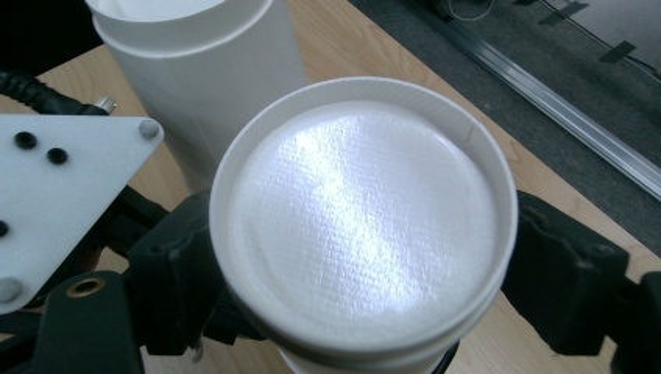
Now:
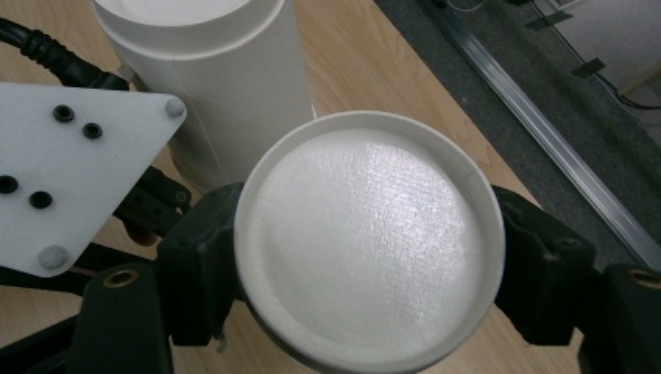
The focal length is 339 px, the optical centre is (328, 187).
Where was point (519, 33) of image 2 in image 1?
[534, 31]
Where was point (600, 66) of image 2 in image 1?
[631, 48]
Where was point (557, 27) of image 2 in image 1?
[573, 18]
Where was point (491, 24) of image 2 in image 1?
[502, 27]
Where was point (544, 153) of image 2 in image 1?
[585, 147]
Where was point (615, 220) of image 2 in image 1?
out of view
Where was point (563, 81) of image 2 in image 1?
[591, 70]
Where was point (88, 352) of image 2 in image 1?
on the gripper
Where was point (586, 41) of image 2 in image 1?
[609, 26]
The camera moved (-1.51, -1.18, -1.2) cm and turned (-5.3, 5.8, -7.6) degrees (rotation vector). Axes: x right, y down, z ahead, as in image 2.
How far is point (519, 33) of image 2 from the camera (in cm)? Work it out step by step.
Same point in image 1: (534, 31)
Lens distortion: small
Without the rotation = (534, 31) rotated by (5.3, -5.8, 7.6) degrees = (517, 28)
Disparity in y = 28 - 33 = -5 px, too small to triangulate
Depth by eye ≈ 132.9 cm
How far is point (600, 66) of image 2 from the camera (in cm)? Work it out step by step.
Same point in image 1: (631, 48)
Lens distortion: small
Without the rotation = (631, 48) rotated by (5.3, -5.8, 7.6) degrees = (600, 61)
Disparity in y = 61 - 66 = -5 px, too small to triangulate
Depth by eye ≈ 130.0 cm
